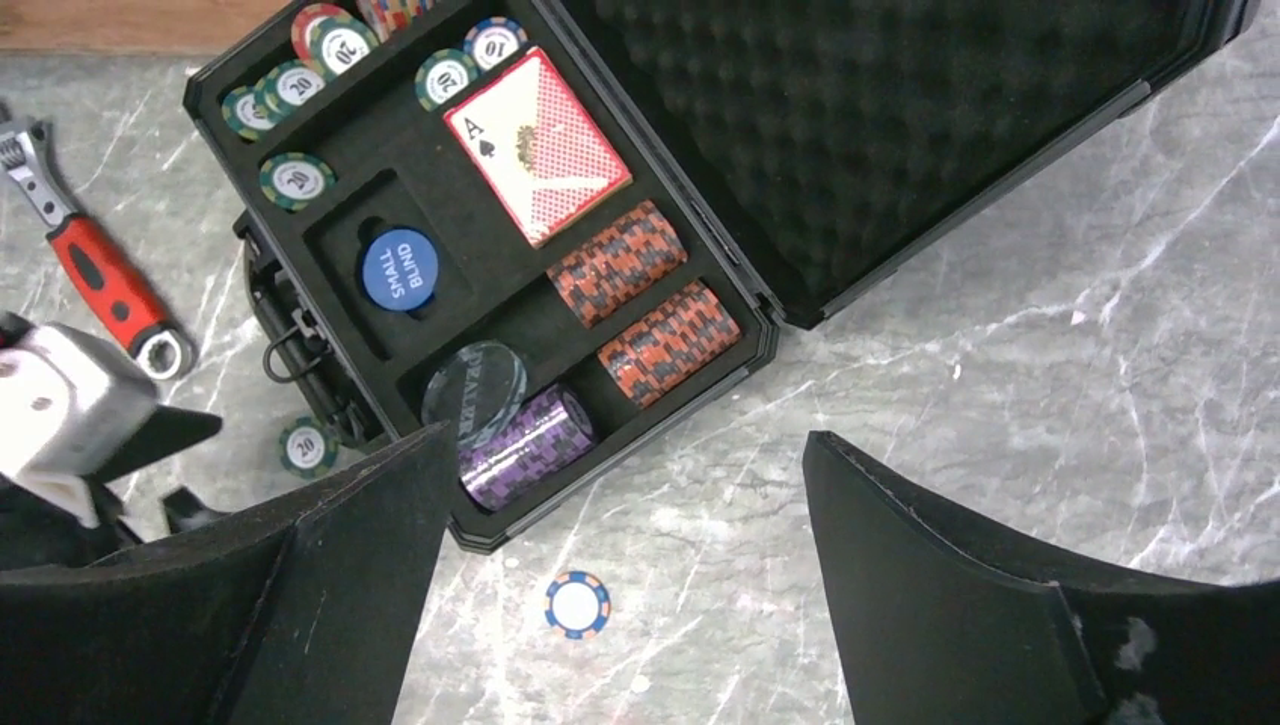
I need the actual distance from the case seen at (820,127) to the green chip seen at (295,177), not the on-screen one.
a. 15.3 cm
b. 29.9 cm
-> b. 29.9 cm
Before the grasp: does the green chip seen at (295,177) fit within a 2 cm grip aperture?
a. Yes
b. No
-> b. No
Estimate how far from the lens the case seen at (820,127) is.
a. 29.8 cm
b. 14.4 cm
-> a. 29.8 cm
